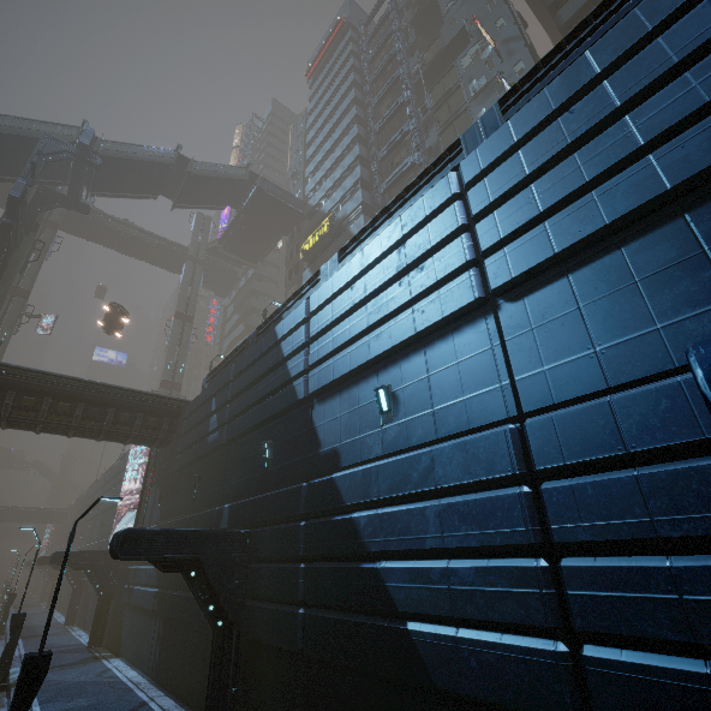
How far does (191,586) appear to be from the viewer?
10.1 metres

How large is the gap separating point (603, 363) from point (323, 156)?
4209 cm

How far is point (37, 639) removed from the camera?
23.9 meters

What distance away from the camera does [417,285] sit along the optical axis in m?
8.66

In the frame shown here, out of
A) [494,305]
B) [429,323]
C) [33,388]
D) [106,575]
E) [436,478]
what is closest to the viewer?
[436,478]

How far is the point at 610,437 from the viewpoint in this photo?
16.3ft

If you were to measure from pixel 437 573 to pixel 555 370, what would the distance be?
3.77m

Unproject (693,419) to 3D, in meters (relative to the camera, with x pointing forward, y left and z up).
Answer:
(4.39, -3.77, -0.72)

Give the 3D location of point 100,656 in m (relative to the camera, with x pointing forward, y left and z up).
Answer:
(19.06, 13.05, -15.36)

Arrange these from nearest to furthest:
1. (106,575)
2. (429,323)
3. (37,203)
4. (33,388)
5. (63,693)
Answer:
(429,323) → (63,693) → (33,388) → (106,575) → (37,203)

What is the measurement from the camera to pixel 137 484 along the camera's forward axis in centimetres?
2518

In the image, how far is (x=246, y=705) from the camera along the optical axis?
9646mm

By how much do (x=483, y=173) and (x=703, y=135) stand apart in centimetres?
362

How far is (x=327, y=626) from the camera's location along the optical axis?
7.91 meters

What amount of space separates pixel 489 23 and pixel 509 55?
5378 millimetres

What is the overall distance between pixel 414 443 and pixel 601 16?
885 centimetres

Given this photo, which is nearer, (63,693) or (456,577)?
(456,577)

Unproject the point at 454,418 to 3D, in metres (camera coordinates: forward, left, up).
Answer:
(7.15, -1.82, -1.17)

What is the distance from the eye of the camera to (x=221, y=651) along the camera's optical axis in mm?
9989

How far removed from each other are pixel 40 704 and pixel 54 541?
69.3 metres

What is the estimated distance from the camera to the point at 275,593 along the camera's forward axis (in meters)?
9.63

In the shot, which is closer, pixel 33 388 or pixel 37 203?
pixel 33 388

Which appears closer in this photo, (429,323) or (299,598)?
(429,323)
